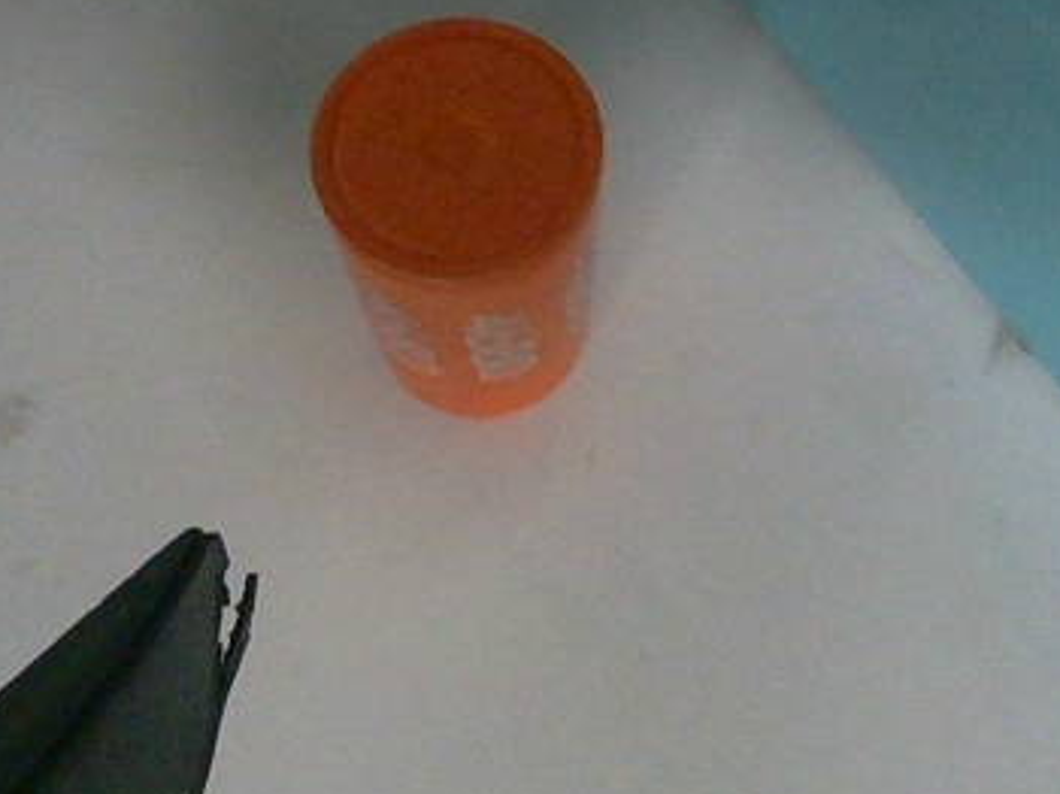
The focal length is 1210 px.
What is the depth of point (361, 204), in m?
0.18
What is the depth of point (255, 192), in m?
0.27
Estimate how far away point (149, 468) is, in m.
0.24
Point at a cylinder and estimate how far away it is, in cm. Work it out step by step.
Location: (461, 219)
Edges: (328, 218), (592, 218)
Size in the image = 592 − 328 = 264 px
Actual size ≈ 4.0 cm
Distance from the camera = focal length × actual size ÷ size in the image = 1210 × 4.0 ÷ 264 = 18.3 cm
